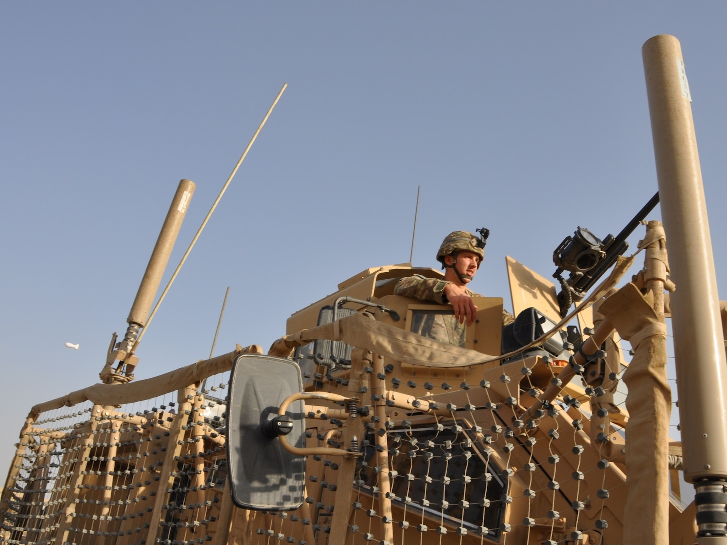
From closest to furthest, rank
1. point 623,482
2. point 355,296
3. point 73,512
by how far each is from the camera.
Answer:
point 623,482 → point 73,512 → point 355,296

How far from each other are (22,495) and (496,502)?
5513mm

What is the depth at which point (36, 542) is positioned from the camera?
6317 mm

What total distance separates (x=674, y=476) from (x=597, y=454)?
0.97m

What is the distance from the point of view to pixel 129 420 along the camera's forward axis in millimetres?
6901

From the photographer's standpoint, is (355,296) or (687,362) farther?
(355,296)

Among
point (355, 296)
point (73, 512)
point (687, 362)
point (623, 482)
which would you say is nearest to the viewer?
point (687, 362)

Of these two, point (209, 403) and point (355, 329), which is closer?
point (355, 329)

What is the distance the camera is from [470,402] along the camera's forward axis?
437 centimetres

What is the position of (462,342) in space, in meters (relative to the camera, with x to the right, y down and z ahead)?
(0.82, 0.58, 6.31)

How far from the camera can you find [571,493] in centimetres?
392

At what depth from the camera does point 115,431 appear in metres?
6.28

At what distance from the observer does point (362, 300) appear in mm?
6859

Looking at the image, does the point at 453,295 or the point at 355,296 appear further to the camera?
the point at 355,296

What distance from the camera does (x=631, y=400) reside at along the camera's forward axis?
2964mm

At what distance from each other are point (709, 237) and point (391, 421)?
1.85 metres

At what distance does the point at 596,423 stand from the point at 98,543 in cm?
405

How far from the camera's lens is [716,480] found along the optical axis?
2.59 meters

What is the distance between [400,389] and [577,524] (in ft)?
8.29

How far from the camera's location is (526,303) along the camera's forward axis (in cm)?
685

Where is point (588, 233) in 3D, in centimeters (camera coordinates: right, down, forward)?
(197, -34, 662)

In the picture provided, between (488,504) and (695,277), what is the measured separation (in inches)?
55.6

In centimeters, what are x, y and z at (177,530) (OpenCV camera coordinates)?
(-128, 178, 531)
